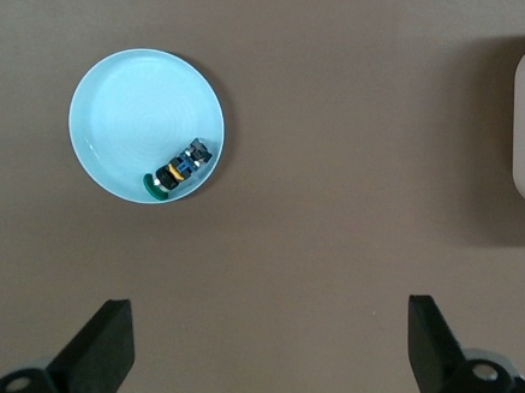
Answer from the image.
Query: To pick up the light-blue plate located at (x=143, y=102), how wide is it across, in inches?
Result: Around 7.3 in, I'd say.
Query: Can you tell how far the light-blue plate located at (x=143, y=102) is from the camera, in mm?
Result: It's about 556 mm away.
